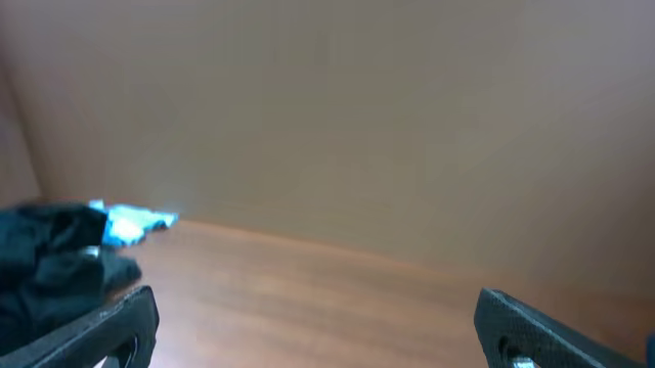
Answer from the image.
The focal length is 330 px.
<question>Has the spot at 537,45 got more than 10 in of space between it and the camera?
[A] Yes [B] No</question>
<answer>A</answer>
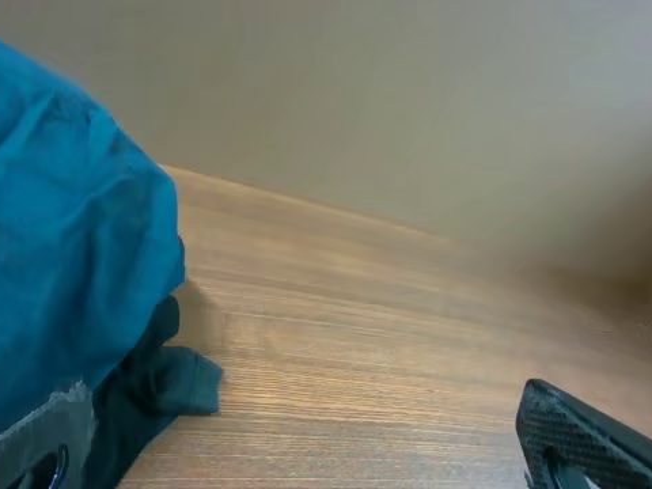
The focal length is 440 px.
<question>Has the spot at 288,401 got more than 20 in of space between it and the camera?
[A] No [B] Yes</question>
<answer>A</answer>
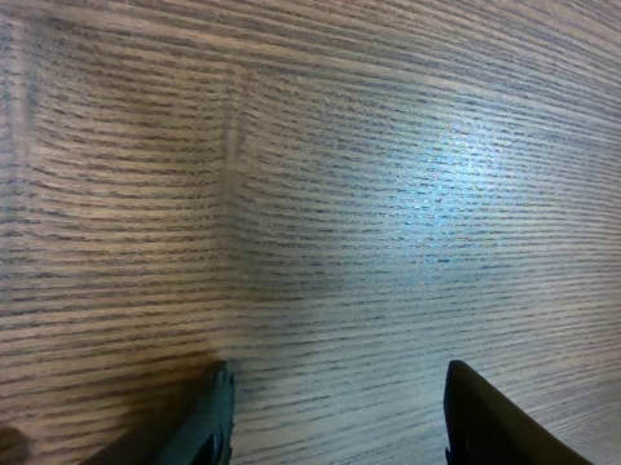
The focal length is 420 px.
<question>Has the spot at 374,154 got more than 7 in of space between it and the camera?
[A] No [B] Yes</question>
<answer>A</answer>
